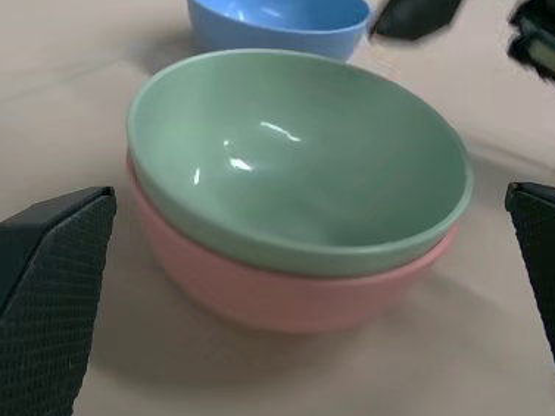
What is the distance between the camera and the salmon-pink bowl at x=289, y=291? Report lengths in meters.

Somewhere near 0.184 m.

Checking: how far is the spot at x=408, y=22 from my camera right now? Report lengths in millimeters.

It's roughly 236 mm from the lens.

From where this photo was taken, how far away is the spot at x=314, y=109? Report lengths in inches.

I'd say 11.1 in.

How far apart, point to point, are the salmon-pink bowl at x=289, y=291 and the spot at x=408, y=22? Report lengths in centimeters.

About 12.6 cm.

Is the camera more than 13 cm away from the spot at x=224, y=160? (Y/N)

Y

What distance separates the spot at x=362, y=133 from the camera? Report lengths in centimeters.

It's about 27.5 cm away.

